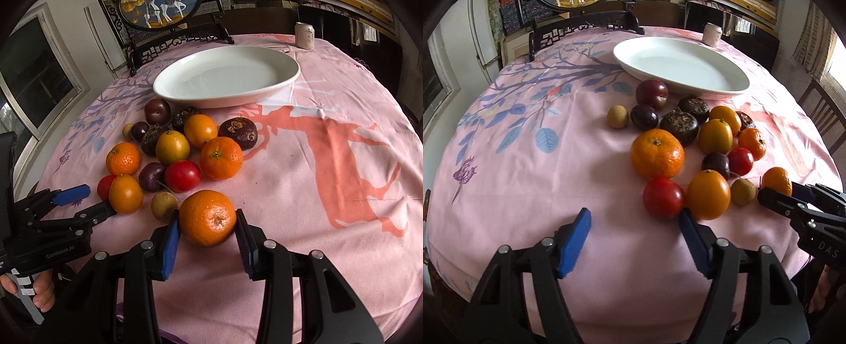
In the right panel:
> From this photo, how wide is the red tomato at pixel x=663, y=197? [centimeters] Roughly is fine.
3 centimeters
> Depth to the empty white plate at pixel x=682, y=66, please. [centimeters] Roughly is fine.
26 centimeters
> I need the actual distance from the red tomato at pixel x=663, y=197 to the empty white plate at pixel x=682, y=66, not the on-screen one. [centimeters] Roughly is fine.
27 centimeters
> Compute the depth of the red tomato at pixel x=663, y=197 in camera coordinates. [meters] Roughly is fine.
0.11 meters
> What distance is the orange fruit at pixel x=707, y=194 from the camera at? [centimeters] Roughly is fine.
10 centimeters
